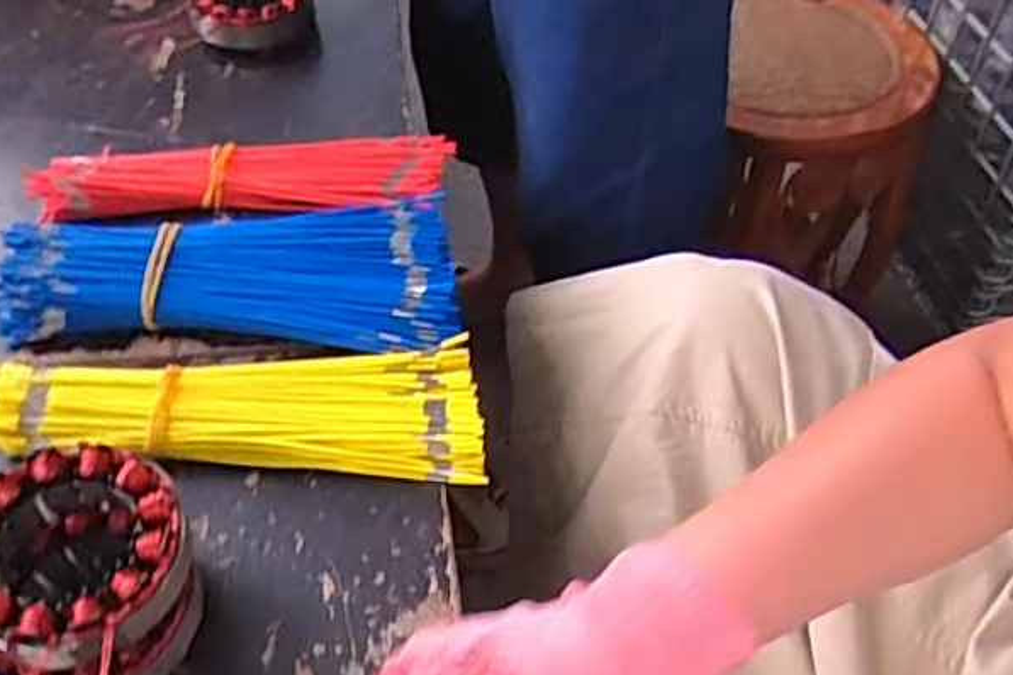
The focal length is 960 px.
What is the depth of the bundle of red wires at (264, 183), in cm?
57.9
